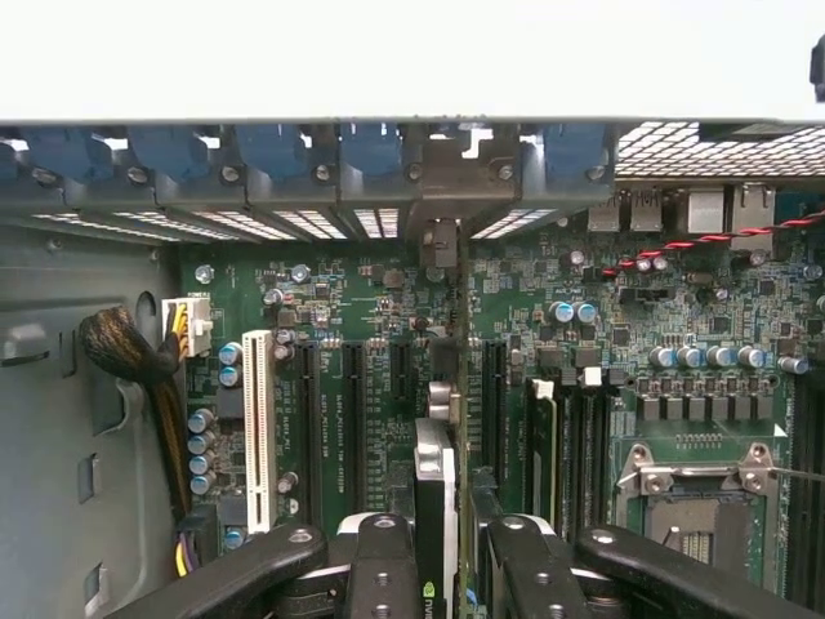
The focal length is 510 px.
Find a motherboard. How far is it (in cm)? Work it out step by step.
Pixel: (632, 387)
Opposite edges: (187, 364), (793, 411)
Apparent size = sqrt((793 - 187)**2 + (411 - 364)**2) = 608 px
True size ~ 27.4 cm
Depth = focal length * true size / apparent size = 510 * 27.4 / 608 = 23.0 cm
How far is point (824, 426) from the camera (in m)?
0.229
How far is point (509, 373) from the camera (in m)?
0.225
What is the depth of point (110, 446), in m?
0.178
